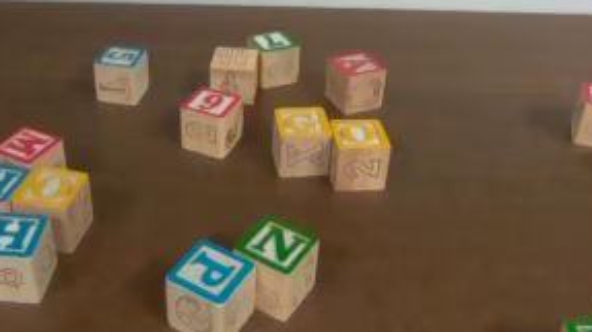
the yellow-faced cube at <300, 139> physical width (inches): 1.3
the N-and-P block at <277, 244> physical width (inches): 1.6
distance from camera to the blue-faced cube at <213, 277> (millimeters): 290
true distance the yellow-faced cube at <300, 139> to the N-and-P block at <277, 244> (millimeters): 93
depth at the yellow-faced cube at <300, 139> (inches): 15.3
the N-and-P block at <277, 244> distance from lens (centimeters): 30.8
